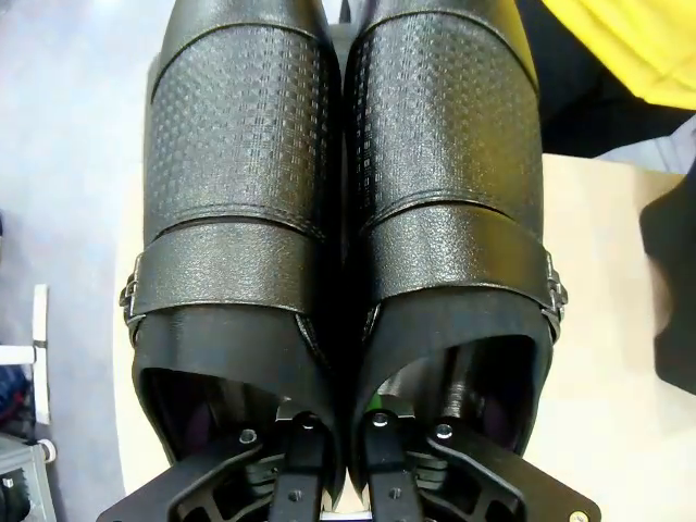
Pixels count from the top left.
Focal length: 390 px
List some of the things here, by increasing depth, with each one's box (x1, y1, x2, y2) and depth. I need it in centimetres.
1. black object: [641, 163, 696, 394], 27.1 cm
2. black object: [515, 0, 694, 158], 51.3 cm
3. white metal frame: [0, 284, 50, 424], 109.9 cm

